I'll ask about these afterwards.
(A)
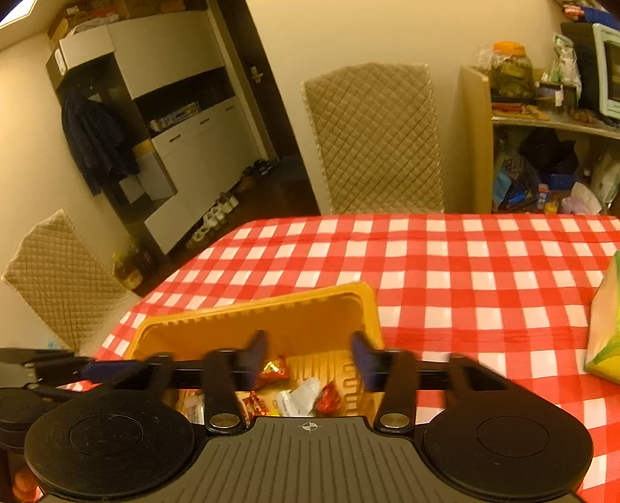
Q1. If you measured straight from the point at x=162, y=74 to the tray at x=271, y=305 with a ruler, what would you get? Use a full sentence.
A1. From the point at x=162, y=74 to the tray at x=271, y=305 it is 2.42 m.

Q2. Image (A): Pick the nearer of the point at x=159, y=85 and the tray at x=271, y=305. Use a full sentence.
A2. Out of the point at x=159, y=85 and the tray at x=271, y=305, closest to the camera is the tray at x=271, y=305.

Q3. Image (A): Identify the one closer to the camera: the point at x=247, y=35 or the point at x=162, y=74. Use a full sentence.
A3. Between the point at x=247, y=35 and the point at x=162, y=74, the one more in the foreground is the point at x=162, y=74.

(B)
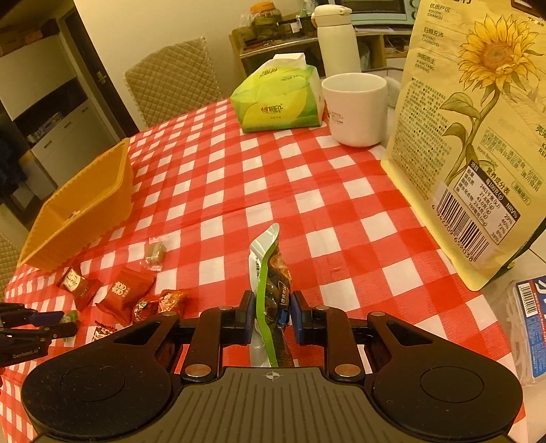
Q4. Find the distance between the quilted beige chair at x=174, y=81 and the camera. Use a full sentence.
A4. The picture puts the quilted beige chair at x=174, y=81 at a depth of 0.97 m.

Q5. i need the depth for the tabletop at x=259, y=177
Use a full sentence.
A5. From the lens, the tabletop at x=259, y=177 is about 0.32 m away.

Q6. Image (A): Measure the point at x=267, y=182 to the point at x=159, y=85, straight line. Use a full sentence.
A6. A straight line from the point at x=267, y=182 to the point at x=159, y=85 would be 1.41 m long.

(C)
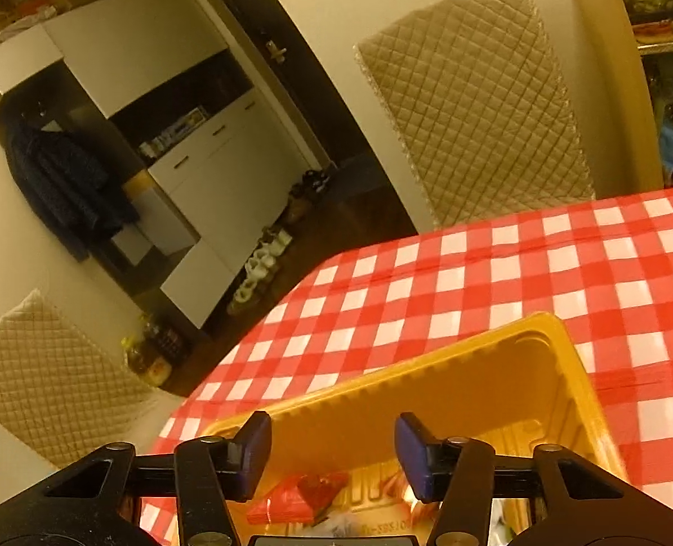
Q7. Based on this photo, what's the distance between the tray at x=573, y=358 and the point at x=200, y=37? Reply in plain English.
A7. Straight-line distance, the tray at x=573, y=358 to the point at x=200, y=37: 2.95 m.

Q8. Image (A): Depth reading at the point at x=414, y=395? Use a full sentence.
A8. In camera coordinates, the point at x=414, y=395 has a depth of 0.07 m.

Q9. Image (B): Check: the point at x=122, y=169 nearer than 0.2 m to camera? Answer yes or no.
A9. no

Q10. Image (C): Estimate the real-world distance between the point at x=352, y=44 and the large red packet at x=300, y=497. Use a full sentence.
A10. The Euclidean distance from the point at x=352, y=44 to the large red packet at x=300, y=497 measures 1.13 m.

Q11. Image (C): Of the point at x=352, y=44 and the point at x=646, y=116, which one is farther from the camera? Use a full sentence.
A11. Of the point at x=646, y=116 and the point at x=352, y=44, the one farther from the camera is the point at x=352, y=44.

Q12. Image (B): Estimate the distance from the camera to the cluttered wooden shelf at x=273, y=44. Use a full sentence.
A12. The range from the camera to the cluttered wooden shelf at x=273, y=44 is 0.78 m.

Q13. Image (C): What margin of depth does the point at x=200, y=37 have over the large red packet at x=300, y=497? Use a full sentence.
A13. The depth of the point at x=200, y=37 minus the depth of the large red packet at x=300, y=497 comes out to 2.18 m.

